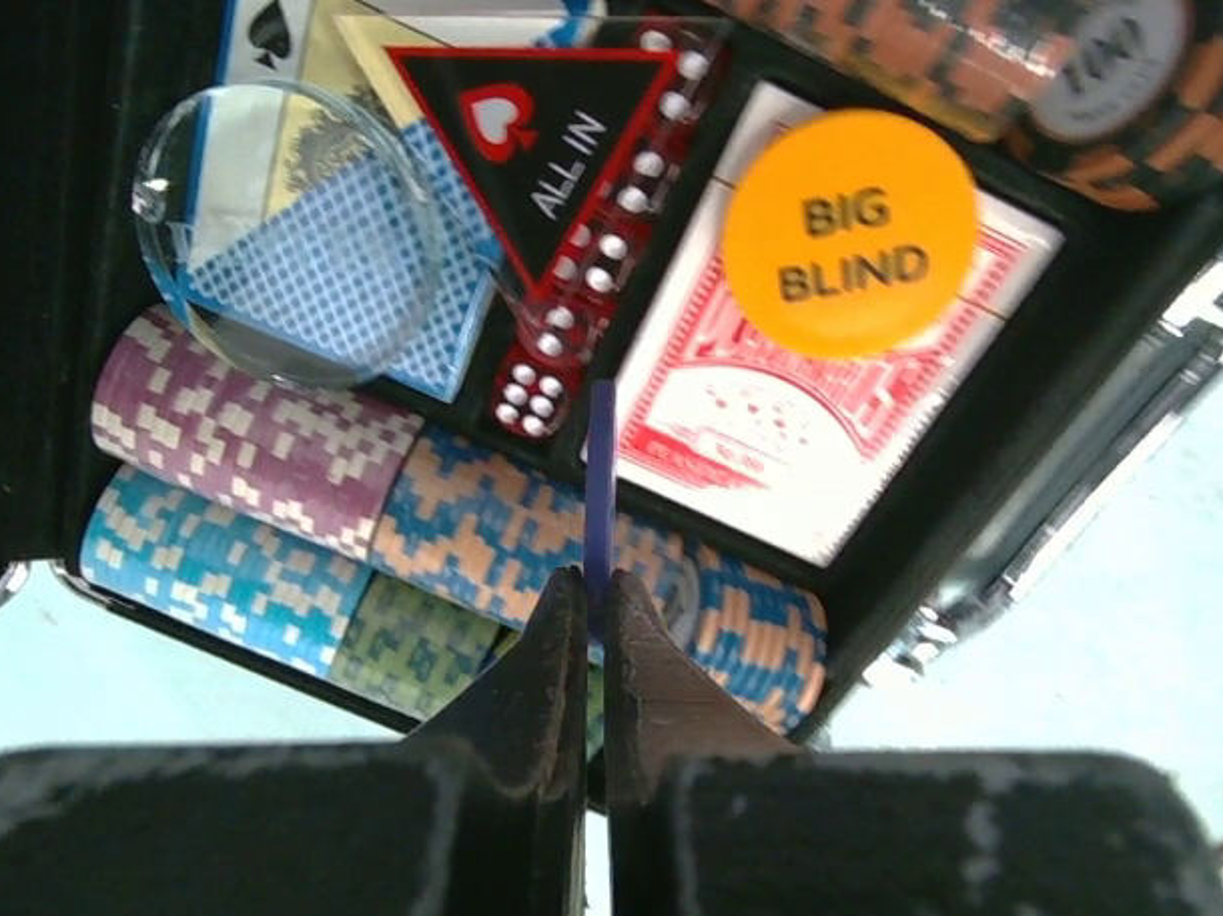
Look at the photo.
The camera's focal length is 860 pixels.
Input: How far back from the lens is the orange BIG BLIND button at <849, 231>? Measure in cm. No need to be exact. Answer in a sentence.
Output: The distance between the lens and the orange BIG BLIND button at <849, 231> is 16 centimeters.
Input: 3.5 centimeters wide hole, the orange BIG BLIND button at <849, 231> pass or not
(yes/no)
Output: no
